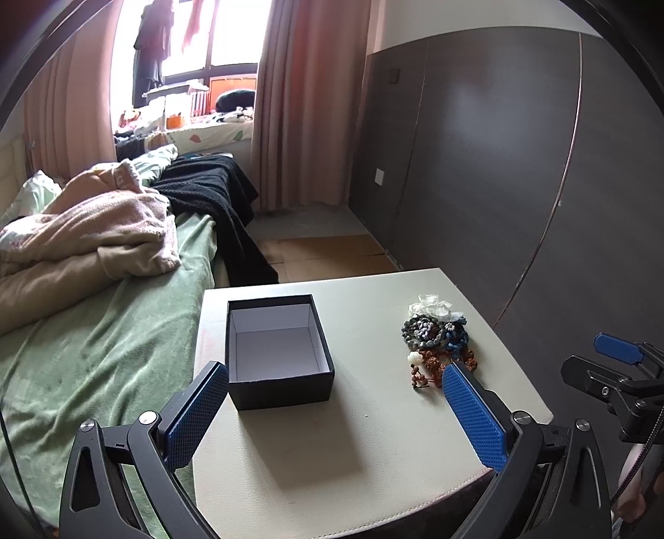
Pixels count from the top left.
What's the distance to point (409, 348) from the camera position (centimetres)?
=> 33.4 centimetres.
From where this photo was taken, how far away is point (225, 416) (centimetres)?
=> 23.1 centimetres or so.
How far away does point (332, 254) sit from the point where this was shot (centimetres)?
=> Somewhere near 134.7 centimetres.
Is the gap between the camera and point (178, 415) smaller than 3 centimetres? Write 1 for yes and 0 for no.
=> 0
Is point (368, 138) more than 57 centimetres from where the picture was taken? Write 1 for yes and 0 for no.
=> 1
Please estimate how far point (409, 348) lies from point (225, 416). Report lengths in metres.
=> Roughly 0.248 metres in a straight line.
